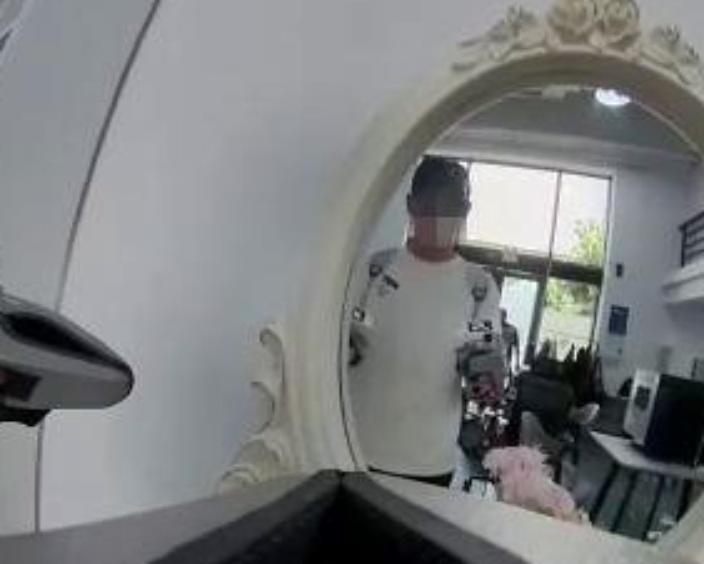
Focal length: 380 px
Comparing how far the point at (270, 380) and the point at (158, 121) are from the camera, the farther is the point at (158, 121).
Comparing how far the point at (108, 180) and the point at (435, 91) are from the camera, the farther is the point at (108, 180).
Comparing how far the point at (146, 1) and the point at (615, 101) are from the camera, the farther is the point at (146, 1).
Measured point to point, the point at (435, 91) and the point at (108, 180) are 61.6 centimeters apart.
As the crow flies, the point at (146, 1) to the point at (615, 101) is 92.4 centimeters.
